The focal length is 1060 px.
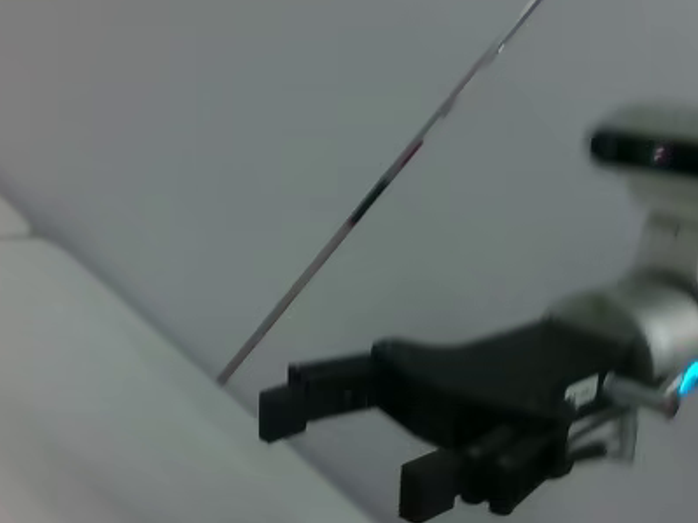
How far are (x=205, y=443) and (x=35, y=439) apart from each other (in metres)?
0.16

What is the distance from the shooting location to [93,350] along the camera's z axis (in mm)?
665

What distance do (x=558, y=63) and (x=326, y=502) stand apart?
0.33 meters

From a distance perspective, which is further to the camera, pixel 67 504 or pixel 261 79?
pixel 261 79

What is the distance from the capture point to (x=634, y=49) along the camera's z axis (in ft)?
2.33

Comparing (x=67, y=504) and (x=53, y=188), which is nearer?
(x=67, y=504)

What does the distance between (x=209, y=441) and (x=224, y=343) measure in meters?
0.11

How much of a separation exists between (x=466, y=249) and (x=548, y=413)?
0.35 meters

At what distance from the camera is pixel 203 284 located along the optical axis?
0.77 meters

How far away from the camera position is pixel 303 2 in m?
0.74

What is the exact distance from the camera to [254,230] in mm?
761

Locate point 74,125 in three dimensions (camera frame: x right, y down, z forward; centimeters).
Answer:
(-20.2, -10.1, 77.7)

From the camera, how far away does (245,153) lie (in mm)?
757

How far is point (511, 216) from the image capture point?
0.73 m

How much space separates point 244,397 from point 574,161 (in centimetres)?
28.2

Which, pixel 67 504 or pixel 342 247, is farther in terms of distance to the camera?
pixel 342 247

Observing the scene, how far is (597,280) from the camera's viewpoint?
72.5 cm

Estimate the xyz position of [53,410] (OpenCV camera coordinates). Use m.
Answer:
(-0.159, 0.080, 0.565)

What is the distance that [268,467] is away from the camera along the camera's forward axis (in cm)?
70.6

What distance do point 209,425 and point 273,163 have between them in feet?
0.63

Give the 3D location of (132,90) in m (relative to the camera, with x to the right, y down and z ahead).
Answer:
(-0.157, -0.125, 0.767)
